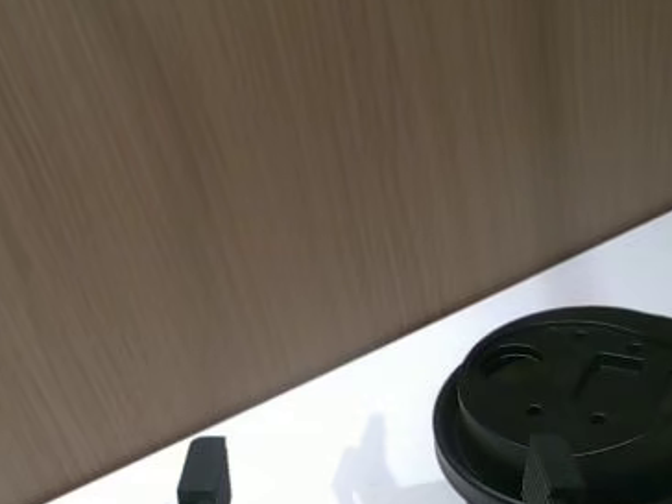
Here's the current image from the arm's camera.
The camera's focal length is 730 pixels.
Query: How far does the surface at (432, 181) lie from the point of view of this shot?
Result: 40.3 cm
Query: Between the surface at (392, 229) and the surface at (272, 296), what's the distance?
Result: 7.6 cm
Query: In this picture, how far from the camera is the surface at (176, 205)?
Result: 34.8 cm
